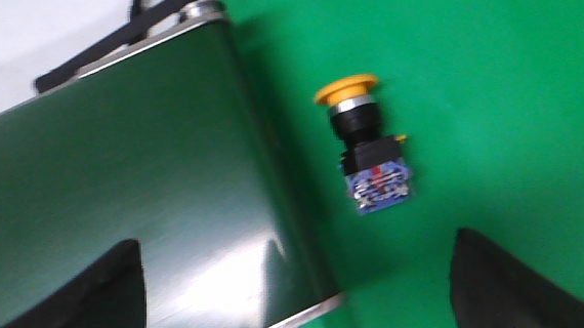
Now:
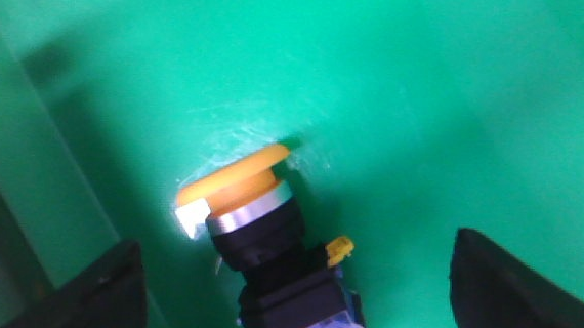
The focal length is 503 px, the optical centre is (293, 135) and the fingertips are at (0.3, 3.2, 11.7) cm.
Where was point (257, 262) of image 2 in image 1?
[353, 129]
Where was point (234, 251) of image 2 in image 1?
[341, 123]
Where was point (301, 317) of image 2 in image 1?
[376, 157]
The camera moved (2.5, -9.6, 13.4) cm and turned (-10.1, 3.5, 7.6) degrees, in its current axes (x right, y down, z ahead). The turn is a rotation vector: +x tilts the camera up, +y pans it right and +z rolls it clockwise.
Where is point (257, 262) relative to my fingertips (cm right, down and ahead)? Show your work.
Match in image 1: (353, 129)
Lens distortion: small
Without the rotation = (353, 129) rotated by (10.1, -3.5, -7.6) degrees = (316, 34)
Parallax in y = 34 − 262 = -228 px
Pixels from centre = 34 − 135 = -101 px
Depth = (focal length × move down − pixels from centre × move ahead) ÷ parallax = (503 × (-9.6) − (-101) × 13.4) ÷ (-228) = (-4828.8 − (-1353.4)) ÷ (-228) = -3475.4 ÷ (-228) = 15.2 cm
Right of the camera = (x − centre x) × depth ÷ focal length = (257 − 293) × 15.2 ÷ 503 = -1.1 cm
Down from the camera = (y − centre y) × depth ÷ focal length = (262 − 135) × 15.2 ÷ 503 = 3.8 cm
Offset = (right, down, depth) − fingertips = (-1.1, 3.8, 15.2) − (0.3, 3.2, 11.7) = (-1.4, 0.6, 3.5) cm
Would the fingertips close on that exact spot? no
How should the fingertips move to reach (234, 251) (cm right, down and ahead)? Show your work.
Match in image 1: (341, 123)
Lens distortion: small
Without the rotation = (341, 123) rotated by (10.1, -3.5, -7.6) degrees = (303, 29)
Parallax in y = 29 − 251 = -222 px
Pixels from centre = 29 − 135 = -106 px
Depth = (focal length × move down − pixels from centre × move ahead) ÷ parallax = (503 × (-9.6) − (-106) × 13.4) ÷ (-222) = (-4828.8 − (-1420.4)) ÷ (-222) = -3408.4 ÷ (-222) = 15.4 cm
Right of the camera = (x − centre x) × depth ÷ focal length = (234 − 293) × 15.4 ÷ 503 = -1.8 cm
Down from the camera = (y − centre y) × depth ÷ focal length = (251 − 135) × 15.4 ÷ 503 = 3.6 cm
Offset = (right, down, depth) − fingertips = (-1.8, 3.6, 15.4) − (0.3, 3.2, 11.7) = (-2.1, 0.4, 3.7) cm
Would the fingertips close on that exact spot? no
